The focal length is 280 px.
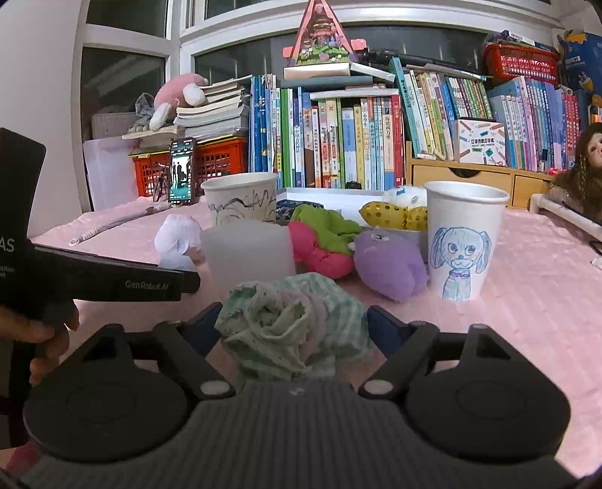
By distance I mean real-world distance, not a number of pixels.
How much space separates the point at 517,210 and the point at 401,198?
0.33m

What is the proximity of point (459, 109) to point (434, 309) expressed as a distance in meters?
0.55

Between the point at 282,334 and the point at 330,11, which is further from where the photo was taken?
the point at 330,11

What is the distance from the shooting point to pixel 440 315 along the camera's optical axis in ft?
0.62

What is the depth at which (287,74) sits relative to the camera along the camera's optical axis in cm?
58.8

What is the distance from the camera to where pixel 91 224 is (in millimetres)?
499

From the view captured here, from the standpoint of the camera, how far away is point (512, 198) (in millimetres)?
480

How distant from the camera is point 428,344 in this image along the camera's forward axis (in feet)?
0.24

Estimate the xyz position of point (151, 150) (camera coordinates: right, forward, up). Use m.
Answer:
(-0.413, 0.686, 0.252)

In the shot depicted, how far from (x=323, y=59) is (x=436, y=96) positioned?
289 millimetres

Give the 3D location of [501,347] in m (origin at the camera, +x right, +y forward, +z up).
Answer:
(0.063, 0.065, -0.033)

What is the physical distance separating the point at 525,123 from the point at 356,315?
648mm

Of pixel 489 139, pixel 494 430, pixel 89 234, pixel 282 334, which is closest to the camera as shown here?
pixel 494 430

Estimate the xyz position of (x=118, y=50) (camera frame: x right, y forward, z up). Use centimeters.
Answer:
(-55.0, 57.6, 58.2)

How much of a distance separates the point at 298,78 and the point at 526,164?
56.7cm

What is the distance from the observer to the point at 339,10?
612 millimetres

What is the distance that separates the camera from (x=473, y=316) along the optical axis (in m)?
0.18

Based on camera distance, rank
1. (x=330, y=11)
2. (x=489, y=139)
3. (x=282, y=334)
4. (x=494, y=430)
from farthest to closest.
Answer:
(x=330, y=11) > (x=489, y=139) > (x=282, y=334) > (x=494, y=430)

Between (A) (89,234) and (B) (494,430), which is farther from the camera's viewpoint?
(A) (89,234)

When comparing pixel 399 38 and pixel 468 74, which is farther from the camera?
pixel 399 38

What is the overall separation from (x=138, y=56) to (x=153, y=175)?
1.430 ft

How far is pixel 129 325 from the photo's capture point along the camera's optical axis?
0.19m

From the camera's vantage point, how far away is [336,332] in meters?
0.12
